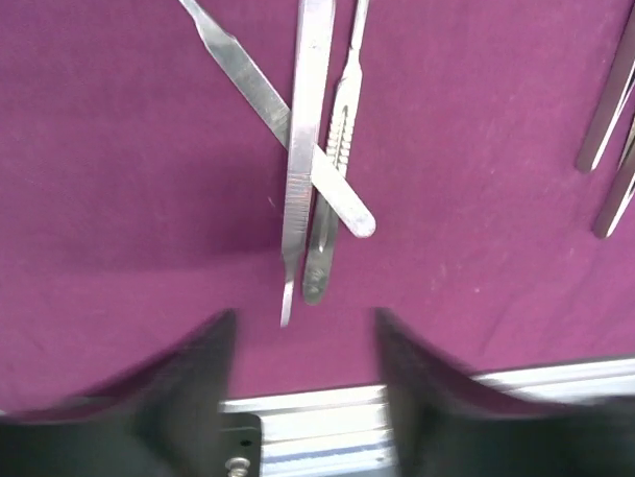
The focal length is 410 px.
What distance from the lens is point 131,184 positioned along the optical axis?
0.492ft

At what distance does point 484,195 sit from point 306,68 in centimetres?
9.8

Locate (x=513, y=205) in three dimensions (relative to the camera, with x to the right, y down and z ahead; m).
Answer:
(0.092, -0.016, 0.187)

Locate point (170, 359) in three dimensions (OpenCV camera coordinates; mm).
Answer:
(-34, 28, 95)

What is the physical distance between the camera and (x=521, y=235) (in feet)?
0.652

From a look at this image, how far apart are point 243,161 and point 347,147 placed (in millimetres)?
40

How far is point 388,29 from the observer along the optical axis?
0.138 metres

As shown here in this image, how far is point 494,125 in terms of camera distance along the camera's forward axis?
164 mm

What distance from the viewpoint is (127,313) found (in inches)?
7.09

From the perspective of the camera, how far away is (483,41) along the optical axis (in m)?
0.145

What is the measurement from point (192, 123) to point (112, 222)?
0.166 feet

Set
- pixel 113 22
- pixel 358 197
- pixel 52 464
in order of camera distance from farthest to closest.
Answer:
pixel 358 197, pixel 113 22, pixel 52 464

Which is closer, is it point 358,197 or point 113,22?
point 113,22

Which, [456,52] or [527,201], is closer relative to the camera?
[456,52]

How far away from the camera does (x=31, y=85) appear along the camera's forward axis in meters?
0.128

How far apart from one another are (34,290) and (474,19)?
197 mm

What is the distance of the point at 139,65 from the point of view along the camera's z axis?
130mm

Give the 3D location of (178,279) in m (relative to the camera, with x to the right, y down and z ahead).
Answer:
(-0.060, 0.018, 0.176)

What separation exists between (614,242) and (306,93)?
18.7 cm

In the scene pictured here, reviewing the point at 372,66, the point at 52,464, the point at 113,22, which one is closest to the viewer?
the point at 52,464

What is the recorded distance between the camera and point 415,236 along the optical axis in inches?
7.36

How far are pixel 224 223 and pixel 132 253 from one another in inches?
1.53
